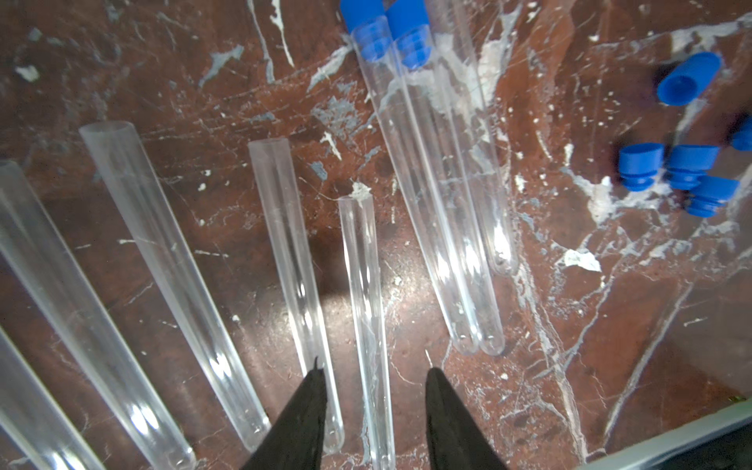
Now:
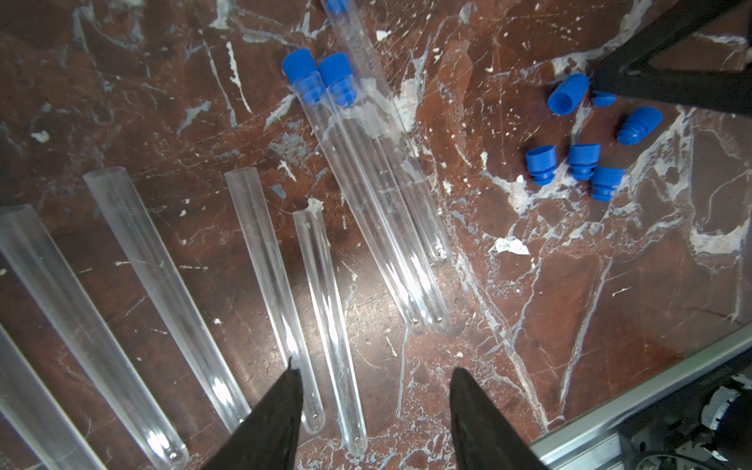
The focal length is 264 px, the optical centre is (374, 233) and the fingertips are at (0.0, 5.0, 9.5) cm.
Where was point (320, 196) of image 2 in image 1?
[368, 181]
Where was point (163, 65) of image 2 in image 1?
out of view
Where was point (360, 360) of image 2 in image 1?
[394, 374]
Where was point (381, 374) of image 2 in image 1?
[415, 391]
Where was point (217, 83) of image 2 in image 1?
[253, 22]
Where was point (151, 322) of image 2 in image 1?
[159, 313]
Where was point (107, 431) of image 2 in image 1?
[106, 427]
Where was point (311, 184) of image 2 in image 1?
[358, 165]
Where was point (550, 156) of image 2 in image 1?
[655, 157]
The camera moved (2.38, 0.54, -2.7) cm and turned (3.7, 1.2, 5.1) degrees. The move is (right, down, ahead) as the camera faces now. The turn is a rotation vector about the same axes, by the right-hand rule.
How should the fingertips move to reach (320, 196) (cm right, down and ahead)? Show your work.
Same point in image 1: (368, 181)
Lens distortion: small
Without the rotation = (368, 181) rotated by (-3.7, -1.2, -5.1) degrees = (359, 199)
Shift in x = 359 − 320 = 39 px
Pixels from centre = 359 − 374 = -15 px
Depth = (focal length × move right − pixels from centre × move ahead) ÷ shift = (264 × 2.38 − (-15) × (-2.7)) ÷ 39 = (628.32 − 40.5) ÷ 39 = 587.82 ÷ 39 = 15.1 cm
Right of the camera = (x − centre x) × depth ÷ focal length = (320 − 374) × 15.1 ÷ 264 = -3.1 cm
Down from the camera = (y − centre y) × depth ÷ focal length = (196 − 233) × 15.1 ÷ 264 = -2.1 cm
Offset = (right, down, depth) − fingertips = (-3.1, -2.1, 15.1) − (0.0, 5.0, 9.5) = (-3.1, -7.1, 5.6) cm
Between the fingers? no
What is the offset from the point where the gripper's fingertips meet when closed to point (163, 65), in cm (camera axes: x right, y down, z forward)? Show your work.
Same point in image 1: out of view, so can't triangulate
Estimated depth ≈ 12.7 cm
Right of the camera ≈ -10.2 cm
Down from the camera ≈ -7.6 cm
Offset = (right, down, depth) − fingertips = (-10.2, -7.6, 12.7) − (0.0, 5.0, 9.5) = (-10.2, -12.6, 3.2) cm
Between the fingers? no
